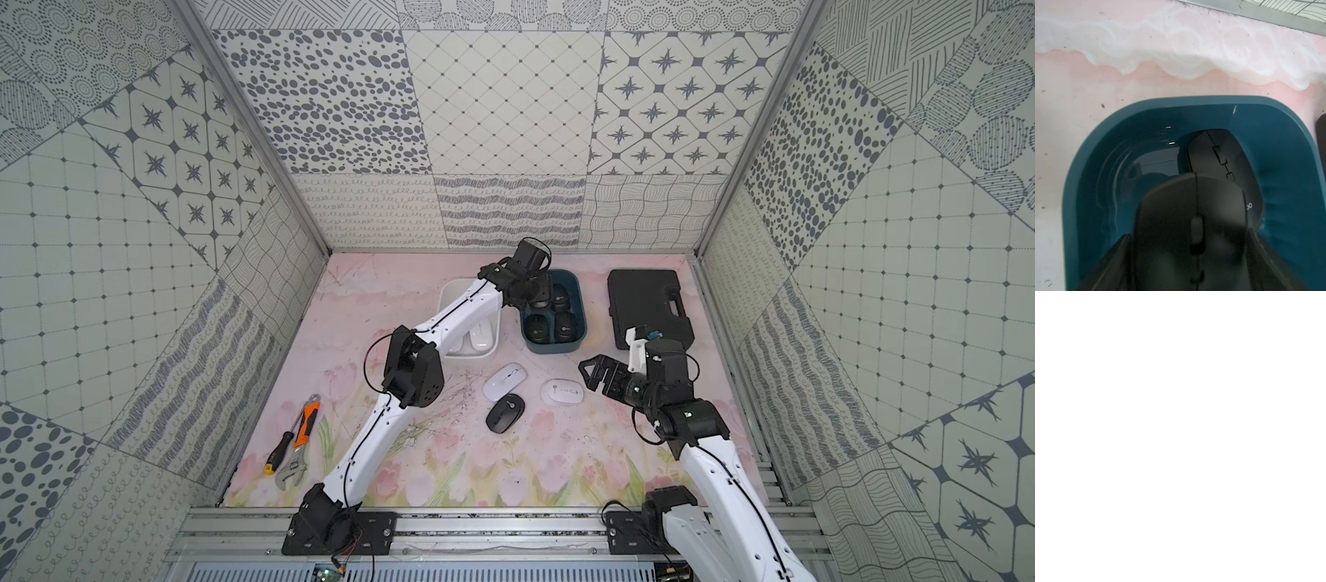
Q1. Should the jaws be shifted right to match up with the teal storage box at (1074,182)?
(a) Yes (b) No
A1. (b)

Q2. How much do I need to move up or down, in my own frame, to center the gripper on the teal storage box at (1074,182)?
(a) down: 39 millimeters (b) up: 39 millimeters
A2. (b)

